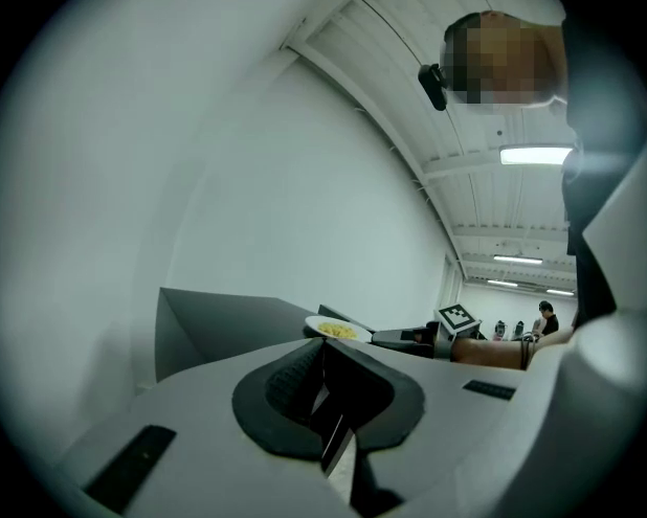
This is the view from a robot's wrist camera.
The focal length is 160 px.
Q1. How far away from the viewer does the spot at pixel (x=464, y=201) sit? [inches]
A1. 75.5 in

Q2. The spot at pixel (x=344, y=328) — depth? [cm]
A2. 34.5 cm

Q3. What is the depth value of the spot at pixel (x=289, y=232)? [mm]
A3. 860 mm

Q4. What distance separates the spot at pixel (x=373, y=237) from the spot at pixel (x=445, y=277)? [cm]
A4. 332.2 cm

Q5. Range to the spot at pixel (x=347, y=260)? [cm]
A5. 113.9 cm

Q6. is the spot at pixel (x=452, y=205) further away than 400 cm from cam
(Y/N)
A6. N

